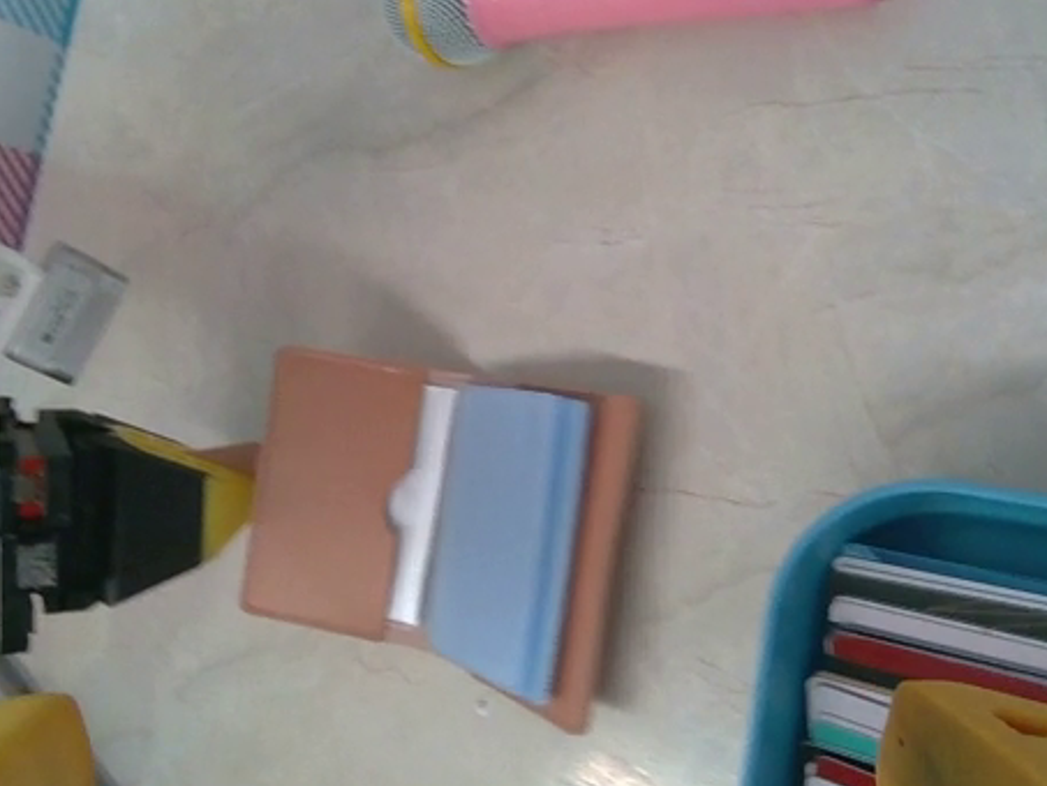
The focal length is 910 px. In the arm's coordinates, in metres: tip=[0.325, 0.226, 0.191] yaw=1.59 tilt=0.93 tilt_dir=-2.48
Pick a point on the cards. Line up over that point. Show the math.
Cards: at (999, 639)
Spot straight below the gripper: (903, 667)
Offset right in the picture ≈ 0.020 m
Offset up in the picture ≈ 0.007 m
Picture right, in the arm's axes = (cos(yaw), sin(yaw)) = (cos(1.59), sin(1.59)) = (-0.019, 1.000)
Picture up, in the arm's axes = (-sin(yaw), cos(yaw)) = (-1.000, -0.019)
Move = offset right * picture right + offset up * picture up = 0.020 * (-0.019, 1.000) + 0.007 * (-1.000, -0.019) = (-0.007, 0.020) m
Target = tip + move = (0.325, 0.226) + (-0.007, 0.020) = (0.318, 0.246) m
Distance to move = sqrt((-0.007)^2 + 0.020^2) = 0.021 m
Lined up already (within 0.02 m)? 0.021 >= 0.02, so no
